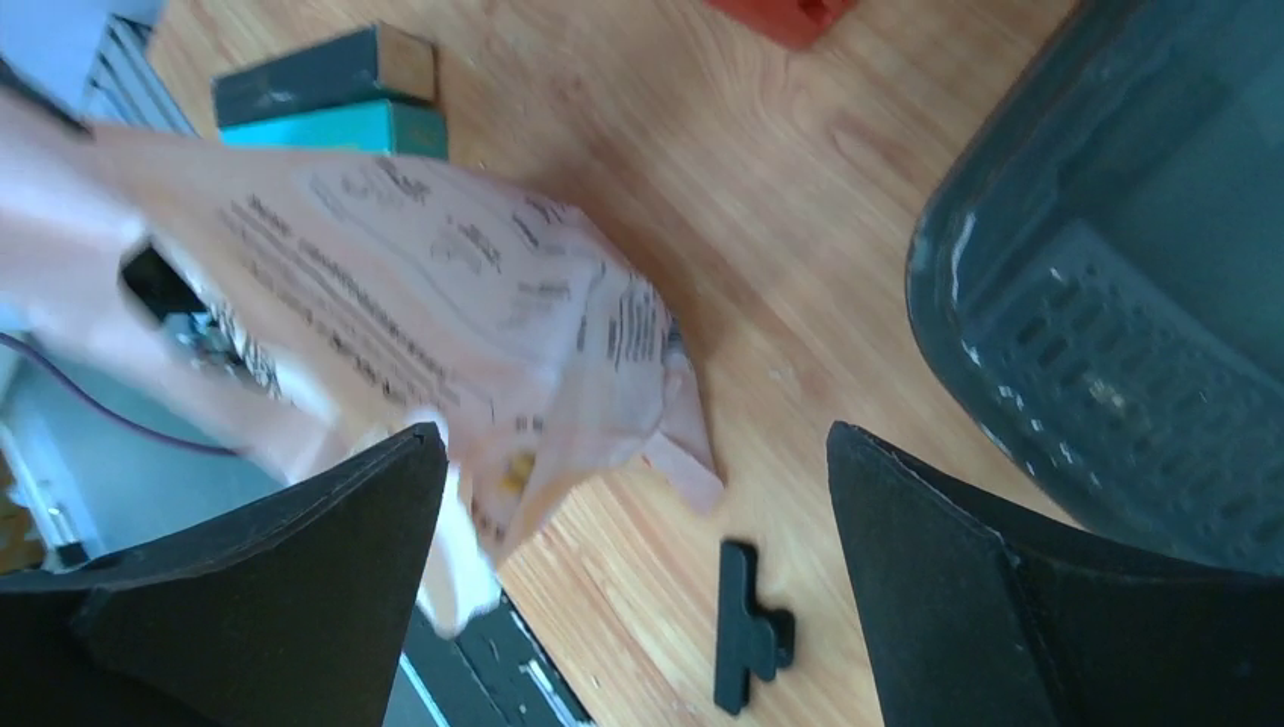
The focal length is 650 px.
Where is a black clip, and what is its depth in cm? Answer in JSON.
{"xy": [756, 632], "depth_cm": 35.1}
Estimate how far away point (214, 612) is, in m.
0.069
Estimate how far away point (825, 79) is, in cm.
32.3
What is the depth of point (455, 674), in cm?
48.0
